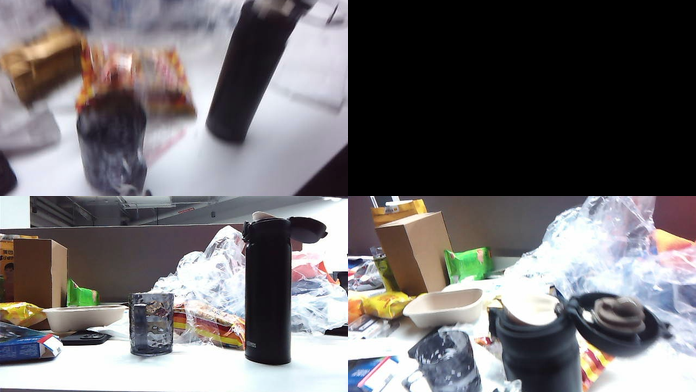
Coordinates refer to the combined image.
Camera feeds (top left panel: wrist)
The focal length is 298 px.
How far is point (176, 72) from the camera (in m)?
0.49
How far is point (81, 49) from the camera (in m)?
0.49
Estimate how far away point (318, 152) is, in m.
0.45
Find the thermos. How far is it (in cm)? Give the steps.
Position in the image: (248, 75)
Edges: (228, 45), (275, 69)
Span in pixels = √((275 - 228)² + (69 - 45)²) = 53 px
True span ≈ 6.3 cm
Distance from the camera = focal length · true span / span in pixels = 298 · 6.3 / 53 = 35.4 cm
